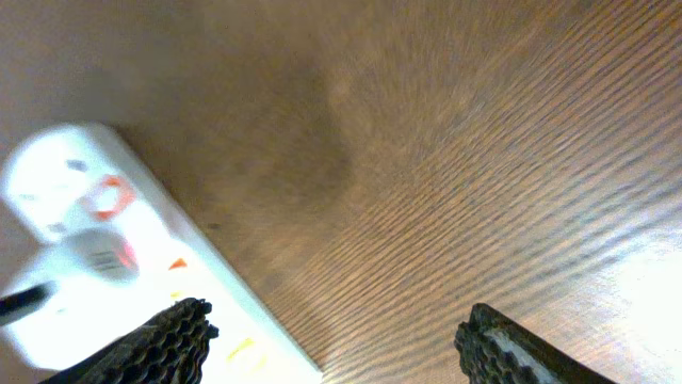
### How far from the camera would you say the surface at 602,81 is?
Roughly 13.6 cm.

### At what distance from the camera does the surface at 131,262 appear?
Roughly 17.8 cm.

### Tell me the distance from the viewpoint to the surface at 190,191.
Roughly 19.7 cm.

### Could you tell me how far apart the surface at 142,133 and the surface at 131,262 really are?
Roughly 7.3 cm.

